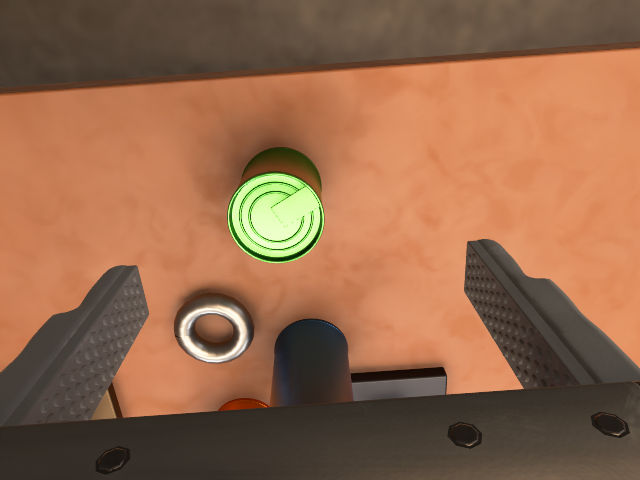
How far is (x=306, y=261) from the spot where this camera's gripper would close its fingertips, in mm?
175

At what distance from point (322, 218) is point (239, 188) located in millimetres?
48

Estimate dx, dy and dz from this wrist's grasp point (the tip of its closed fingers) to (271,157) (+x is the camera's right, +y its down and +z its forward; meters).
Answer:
(-0.024, -0.063, 0.120)

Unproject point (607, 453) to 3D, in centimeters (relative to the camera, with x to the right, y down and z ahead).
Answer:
(3.8, 2.8, 6.3)

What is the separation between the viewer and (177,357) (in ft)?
1.210

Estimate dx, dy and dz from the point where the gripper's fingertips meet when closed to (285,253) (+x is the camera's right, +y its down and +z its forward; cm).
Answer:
(-1.4, -0.5, 10.8)

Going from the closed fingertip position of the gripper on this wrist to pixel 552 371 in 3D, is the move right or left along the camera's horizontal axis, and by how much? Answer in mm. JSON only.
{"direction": "right", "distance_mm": 56}

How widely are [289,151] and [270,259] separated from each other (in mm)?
74

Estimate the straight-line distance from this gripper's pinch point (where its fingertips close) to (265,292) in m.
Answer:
0.189

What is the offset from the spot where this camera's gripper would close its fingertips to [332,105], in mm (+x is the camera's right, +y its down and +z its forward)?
(13, -97, 132)

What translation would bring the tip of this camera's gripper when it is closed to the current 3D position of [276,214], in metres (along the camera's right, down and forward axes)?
(-0.019, -0.027, 0.096)

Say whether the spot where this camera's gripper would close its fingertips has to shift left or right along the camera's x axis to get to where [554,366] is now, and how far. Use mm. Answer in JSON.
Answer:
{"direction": "right", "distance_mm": 57}

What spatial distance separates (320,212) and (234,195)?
0.157 ft

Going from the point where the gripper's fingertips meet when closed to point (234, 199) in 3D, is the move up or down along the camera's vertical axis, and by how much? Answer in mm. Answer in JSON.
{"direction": "up", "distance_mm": 35}

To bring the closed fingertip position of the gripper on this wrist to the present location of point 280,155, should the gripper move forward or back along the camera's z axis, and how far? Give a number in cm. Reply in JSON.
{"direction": "forward", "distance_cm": 12.3}

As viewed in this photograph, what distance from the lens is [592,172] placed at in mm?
317

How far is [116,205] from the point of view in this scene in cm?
31.8

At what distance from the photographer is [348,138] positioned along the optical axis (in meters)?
0.304

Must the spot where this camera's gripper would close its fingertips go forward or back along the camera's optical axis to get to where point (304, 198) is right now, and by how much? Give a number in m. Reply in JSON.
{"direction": "forward", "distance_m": 0.093}

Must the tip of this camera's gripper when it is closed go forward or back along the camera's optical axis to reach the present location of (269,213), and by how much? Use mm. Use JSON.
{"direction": "forward", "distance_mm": 98}
